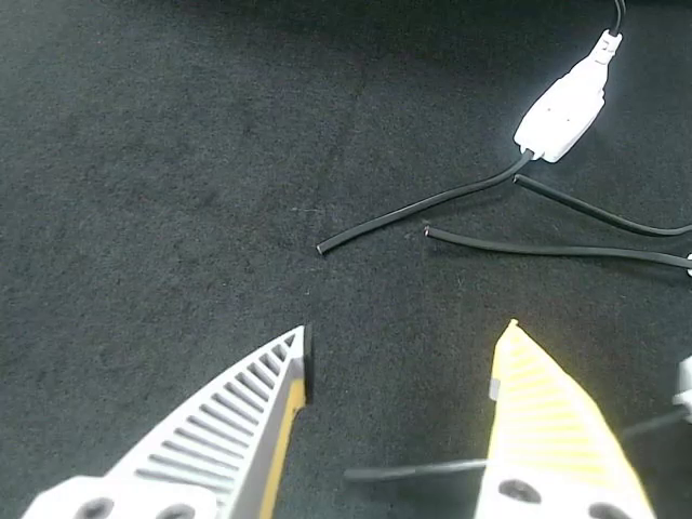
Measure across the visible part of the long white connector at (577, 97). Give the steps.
Actual size ≈ 2.7 cm
Opposite edges: (558, 81), (596, 114)
Size in pixels = √((596 - 558)² + (114 - 81)²) = 50 px
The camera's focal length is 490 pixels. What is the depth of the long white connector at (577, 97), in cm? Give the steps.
Depth = focal length · actual size / size in pixels = 490 · 2.7 / 50 = 26.5 cm
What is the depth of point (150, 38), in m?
0.304
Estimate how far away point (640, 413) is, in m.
0.208
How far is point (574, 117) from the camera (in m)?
0.264
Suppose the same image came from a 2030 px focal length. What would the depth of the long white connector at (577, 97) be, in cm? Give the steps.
Depth = focal length · actual size / size in pixels = 2030 · 2.7 / 50 = 109.6 cm
